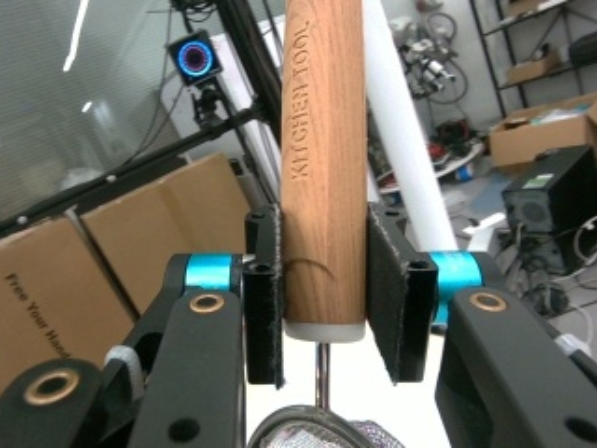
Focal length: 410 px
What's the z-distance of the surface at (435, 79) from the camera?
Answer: 286.2cm.
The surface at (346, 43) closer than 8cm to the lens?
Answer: No.
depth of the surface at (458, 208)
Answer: 237.7cm.
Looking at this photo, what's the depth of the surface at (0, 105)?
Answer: 233.2cm.
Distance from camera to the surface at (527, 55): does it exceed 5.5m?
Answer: No.
